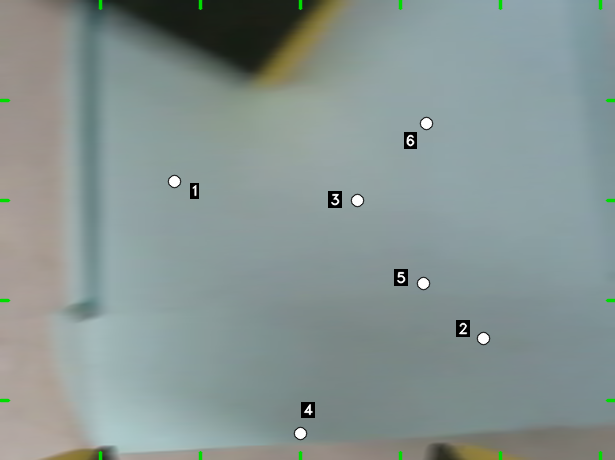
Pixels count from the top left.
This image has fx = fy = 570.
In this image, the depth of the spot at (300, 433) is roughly 18.4 centimetres.
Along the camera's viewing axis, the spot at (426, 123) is 20.9 centimetres out.
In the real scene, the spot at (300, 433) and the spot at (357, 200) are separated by 8.1 centimetres, point to point.
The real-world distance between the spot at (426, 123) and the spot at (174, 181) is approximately 9.1 centimetres.
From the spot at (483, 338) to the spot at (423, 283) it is 2.7 centimetres.
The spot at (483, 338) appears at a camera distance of 19.5 centimetres.
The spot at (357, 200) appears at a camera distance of 20.1 centimetres.
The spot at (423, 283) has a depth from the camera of 19.7 centimetres.
